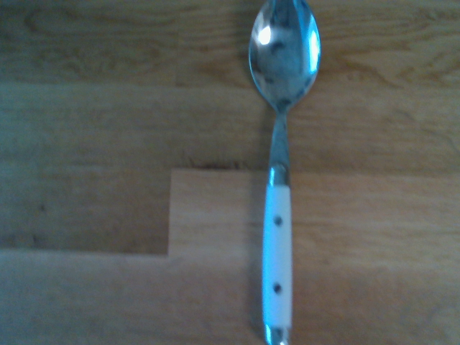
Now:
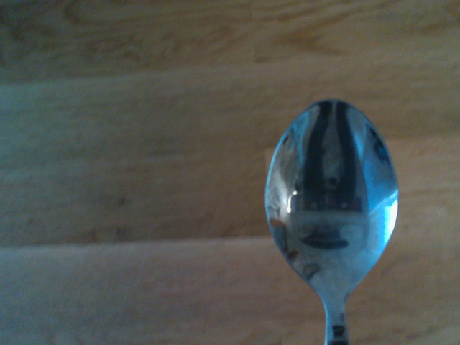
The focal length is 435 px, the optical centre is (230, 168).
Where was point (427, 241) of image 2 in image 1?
[295, 261]
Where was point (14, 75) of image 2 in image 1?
out of view
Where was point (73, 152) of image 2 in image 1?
[7, 157]
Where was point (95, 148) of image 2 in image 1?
[27, 155]
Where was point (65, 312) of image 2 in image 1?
out of view
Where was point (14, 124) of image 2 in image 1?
out of view
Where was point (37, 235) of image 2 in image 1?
out of view
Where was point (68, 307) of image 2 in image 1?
out of view
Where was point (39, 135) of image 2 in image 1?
out of view
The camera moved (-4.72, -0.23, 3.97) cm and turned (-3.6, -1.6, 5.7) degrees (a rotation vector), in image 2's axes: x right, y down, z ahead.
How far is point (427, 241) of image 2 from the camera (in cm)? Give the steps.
Match in image 1: (295, 261)
Lens distortion: small
Corrected for the turn = (295, 261) rotated by (3.6, 1.6, -5.7) degrees = (314, 226)
Parallax in x = 314 - 427 = -113 px
Pixels from centre = 314 - 230 = 84 px
Depth = (focal length * move right - pixels from centre * move ahead) / parallax = (435 * (-4.72) - 84 * 3.97) / (-113) = (-2053.2 - 333.48) / (-113) = -2386.68 / (-113) = 21.1 cm
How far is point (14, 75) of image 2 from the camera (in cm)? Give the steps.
Match in image 1: out of view, so can't triangulate
Depth ≈ 25.0 cm
